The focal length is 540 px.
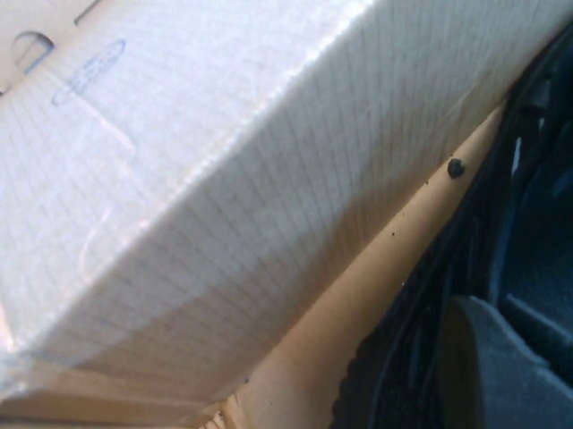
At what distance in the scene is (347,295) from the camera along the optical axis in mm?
218

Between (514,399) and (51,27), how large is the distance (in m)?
0.277

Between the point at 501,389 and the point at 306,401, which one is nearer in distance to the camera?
the point at 501,389

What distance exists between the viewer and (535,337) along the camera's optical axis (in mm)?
91

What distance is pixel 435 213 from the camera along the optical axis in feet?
0.729

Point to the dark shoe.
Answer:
[537, 223]

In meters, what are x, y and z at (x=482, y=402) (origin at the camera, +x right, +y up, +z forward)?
(0.025, -0.022, 0.070)

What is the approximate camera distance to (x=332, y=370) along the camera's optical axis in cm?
20.9

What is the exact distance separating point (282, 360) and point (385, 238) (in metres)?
0.065

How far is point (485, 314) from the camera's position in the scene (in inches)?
3.98

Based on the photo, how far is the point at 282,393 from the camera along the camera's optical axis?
0.210m

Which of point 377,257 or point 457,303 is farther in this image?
point 377,257

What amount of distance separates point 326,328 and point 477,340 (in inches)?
5.08

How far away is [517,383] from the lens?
7.7cm

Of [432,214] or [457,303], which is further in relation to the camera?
[432,214]

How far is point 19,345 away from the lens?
0.105 m

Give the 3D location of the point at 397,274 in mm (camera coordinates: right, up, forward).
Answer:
(45, -19, 217)

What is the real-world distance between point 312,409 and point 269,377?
0.067 ft
